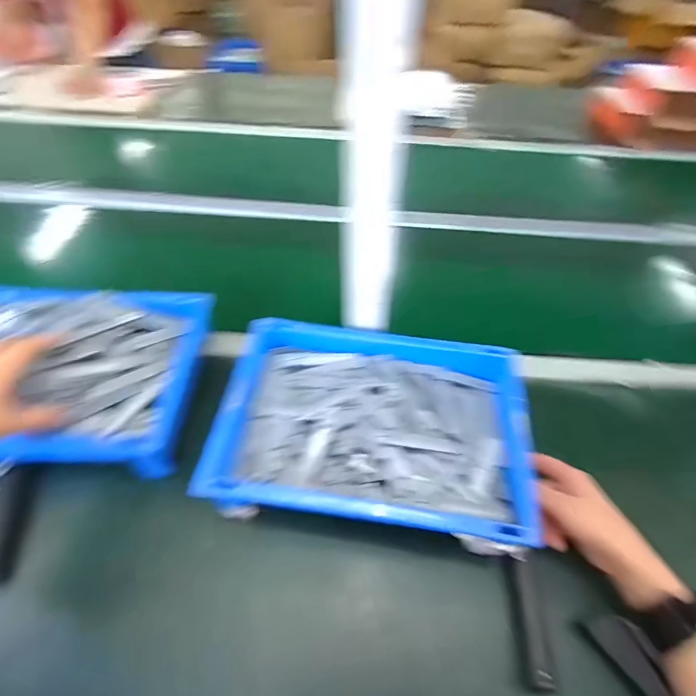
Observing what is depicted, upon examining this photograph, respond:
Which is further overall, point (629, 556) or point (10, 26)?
point (10, 26)

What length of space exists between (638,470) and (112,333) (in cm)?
62.4

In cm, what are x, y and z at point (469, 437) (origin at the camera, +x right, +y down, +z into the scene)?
(12.8, 9.4, 42.0)

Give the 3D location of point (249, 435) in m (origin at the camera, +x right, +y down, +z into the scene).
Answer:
(-0.105, 0.093, 0.423)

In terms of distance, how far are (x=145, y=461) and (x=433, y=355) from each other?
34.0 cm

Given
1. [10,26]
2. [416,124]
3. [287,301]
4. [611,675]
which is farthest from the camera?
[10,26]

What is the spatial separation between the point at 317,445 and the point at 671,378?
567mm

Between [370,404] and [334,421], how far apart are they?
0.142 ft

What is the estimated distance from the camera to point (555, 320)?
0.869 meters

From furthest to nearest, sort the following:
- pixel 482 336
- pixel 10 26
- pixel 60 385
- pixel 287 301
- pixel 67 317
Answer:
pixel 10 26, pixel 482 336, pixel 287 301, pixel 67 317, pixel 60 385

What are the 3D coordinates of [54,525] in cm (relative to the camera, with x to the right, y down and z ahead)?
(-32.2, 19.4, 43.5)

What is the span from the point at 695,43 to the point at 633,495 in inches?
52.67

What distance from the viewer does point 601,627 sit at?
13.94 inches

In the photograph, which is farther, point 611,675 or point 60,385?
point 60,385

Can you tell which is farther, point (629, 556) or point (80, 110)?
point (80, 110)

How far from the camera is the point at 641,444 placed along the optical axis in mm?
444

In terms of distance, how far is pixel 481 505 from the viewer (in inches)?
15.24

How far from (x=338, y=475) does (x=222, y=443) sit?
122mm

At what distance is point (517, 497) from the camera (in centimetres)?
37.9

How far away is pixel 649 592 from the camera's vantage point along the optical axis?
337mm

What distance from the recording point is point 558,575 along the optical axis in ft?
1.250

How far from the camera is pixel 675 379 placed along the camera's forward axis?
1.998 ft

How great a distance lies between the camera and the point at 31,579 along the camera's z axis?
410 millimetres
